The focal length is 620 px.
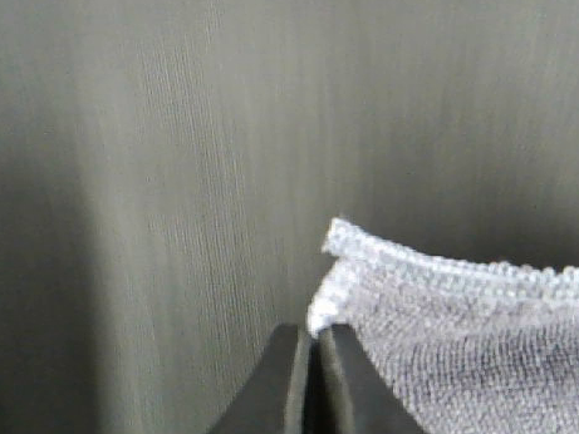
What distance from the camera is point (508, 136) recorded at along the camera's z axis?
0.218 meters

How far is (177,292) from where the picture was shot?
22.0 cm

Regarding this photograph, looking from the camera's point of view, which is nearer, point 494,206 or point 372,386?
point 372,386

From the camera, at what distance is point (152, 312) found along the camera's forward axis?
0.220m

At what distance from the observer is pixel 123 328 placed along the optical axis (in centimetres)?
22.0

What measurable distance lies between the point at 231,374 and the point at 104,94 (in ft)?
0.387

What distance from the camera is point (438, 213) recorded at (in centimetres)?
21.4

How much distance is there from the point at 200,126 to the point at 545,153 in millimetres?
126

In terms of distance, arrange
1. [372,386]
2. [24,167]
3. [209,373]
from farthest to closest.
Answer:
1. [24,167]
2. [209,373]
3. [372,386]

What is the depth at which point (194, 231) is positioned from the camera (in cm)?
22.5

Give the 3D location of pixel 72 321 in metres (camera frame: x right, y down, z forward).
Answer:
(-0.076, 0.037, 0.223)

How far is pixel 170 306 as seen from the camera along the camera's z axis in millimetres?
219

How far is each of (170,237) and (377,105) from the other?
0.295 feet

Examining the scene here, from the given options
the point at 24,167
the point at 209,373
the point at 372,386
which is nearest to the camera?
the point at 372,386

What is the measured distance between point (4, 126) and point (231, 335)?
0.123m

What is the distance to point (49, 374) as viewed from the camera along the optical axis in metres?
0.219

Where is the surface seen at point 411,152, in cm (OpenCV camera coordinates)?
(4.4, -2.3, 22.2)

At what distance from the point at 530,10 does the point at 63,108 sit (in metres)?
0.182

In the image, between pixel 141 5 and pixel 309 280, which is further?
pixel 141 5

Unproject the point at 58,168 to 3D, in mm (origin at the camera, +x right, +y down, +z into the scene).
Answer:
(-87, -18, 239)

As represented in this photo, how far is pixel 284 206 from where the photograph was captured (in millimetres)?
224

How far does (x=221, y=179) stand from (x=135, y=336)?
2.48 inches
